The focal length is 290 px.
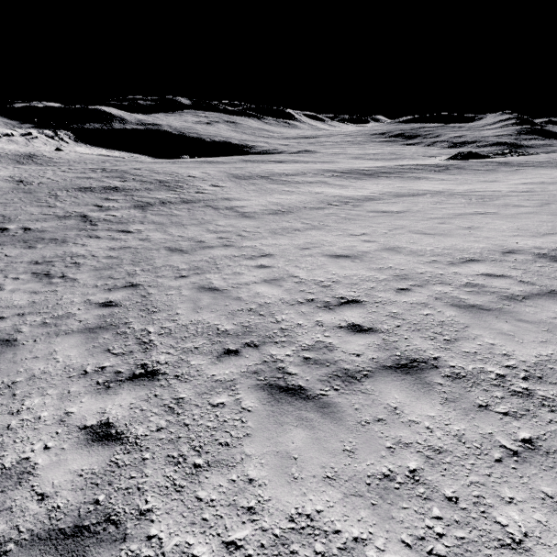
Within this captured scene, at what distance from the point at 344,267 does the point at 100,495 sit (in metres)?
6.83

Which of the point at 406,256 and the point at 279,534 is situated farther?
the point at 406,256

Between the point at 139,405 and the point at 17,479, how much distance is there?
132cm

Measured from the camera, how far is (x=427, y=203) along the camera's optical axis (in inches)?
673

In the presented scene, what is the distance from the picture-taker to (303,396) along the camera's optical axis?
3.94 m

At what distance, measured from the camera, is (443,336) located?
4899mm

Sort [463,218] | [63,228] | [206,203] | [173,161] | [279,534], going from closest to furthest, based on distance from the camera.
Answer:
[279,534], [463,218], [63,228], [206,203], [173,161]

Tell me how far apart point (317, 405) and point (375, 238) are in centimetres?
820

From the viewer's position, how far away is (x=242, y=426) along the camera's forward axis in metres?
3.59

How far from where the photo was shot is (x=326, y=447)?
10.6ft

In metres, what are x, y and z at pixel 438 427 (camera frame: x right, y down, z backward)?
(1.82, 1.69, -3.34)

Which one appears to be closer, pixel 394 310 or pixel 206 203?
pixel 394 310

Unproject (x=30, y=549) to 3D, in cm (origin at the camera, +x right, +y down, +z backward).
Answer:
(-218, 238, -260)

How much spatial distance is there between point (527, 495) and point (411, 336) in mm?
2539

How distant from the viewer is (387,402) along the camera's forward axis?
12.2ft

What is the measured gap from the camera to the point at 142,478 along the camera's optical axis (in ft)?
10.2

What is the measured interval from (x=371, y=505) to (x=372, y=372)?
5.94 feet

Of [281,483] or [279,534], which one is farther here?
[281,483]

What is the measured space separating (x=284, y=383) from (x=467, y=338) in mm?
3127

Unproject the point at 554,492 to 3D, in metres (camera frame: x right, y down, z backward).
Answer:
(2.49, 1.93, -2.63)

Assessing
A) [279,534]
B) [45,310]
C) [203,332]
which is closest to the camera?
[279,534]

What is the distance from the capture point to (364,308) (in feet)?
19.6

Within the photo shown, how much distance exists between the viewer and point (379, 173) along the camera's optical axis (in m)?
33.1
